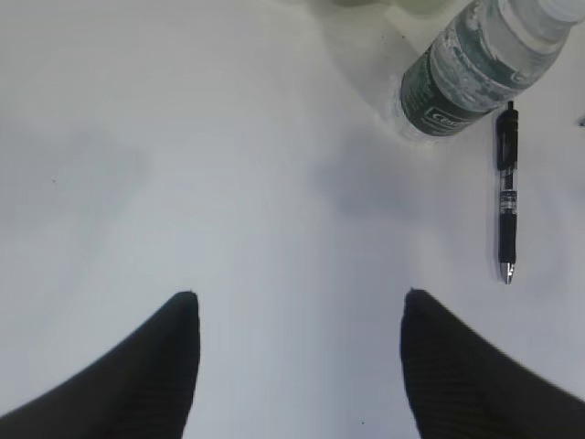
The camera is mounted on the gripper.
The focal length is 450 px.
Query: what is distance between the point at [218, 239] and the point at [46, 246]
Use millimetres.
Result: 118
Query: what is distance between the point at [181, 165] and the point at [434, 365]
Use millimetres.
Result: 273
Query: what is distance between the point at [147, 284] and the point at [449, 341]
Use millimetres.
Result: 270
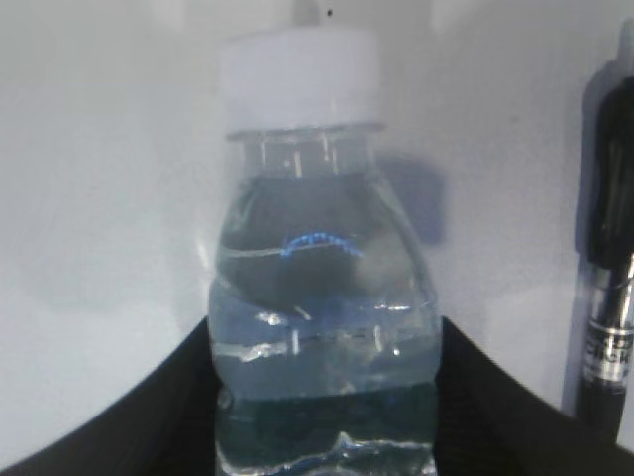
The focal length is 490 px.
Query: what is distance between the point at [268, 103] and the point at [155, 259]
Use millimetres.
Result: 56
Query: what is distance between the point at [204, 412] and the point at [428, 118]
Use millimetres.
Result: 90
Query: what is distance between the point at [596, 98] and the point at [455, 414]
Use millimetres.
Result: 90
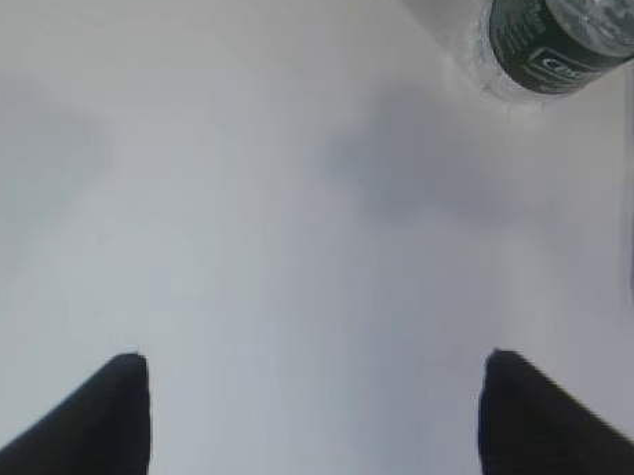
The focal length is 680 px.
Query: what is distance between the point at [401, 303] and the point at [170, 124]
Use millimetres.
Result: 140
Query: what is distance between the point at [73, 357] and the point at [615, 265]
Use millimetres.
Result: 265
Query: what is distance between the point at [390, 146] and the point at [102, 48]
Use millimetres.
Result: 145
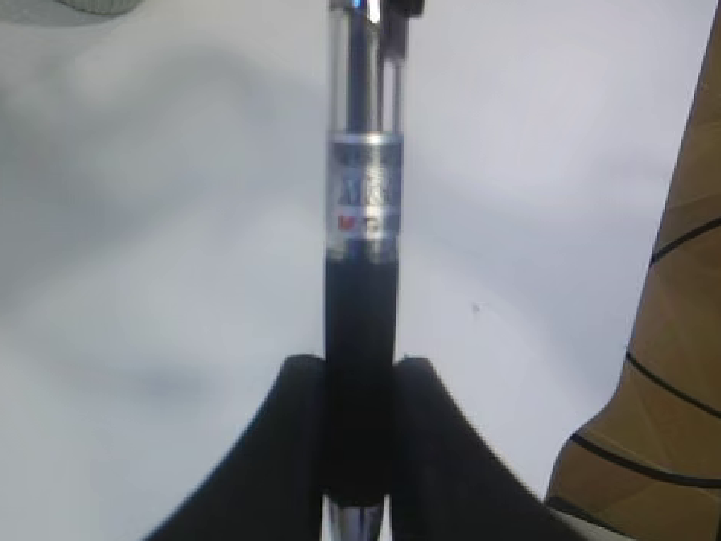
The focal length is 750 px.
Query: what is distance between the point at [156, 439] and the point at [136, 398]
Use millimetres.
Result: 22
Query: what is distance between the point at [622, 435] and the point at [487, 480]
Use millimetres.
Result: 1419
Query: what is distance between the point at [677, 134] and the point at [107, 157]
Use millimetres.
Result: 389
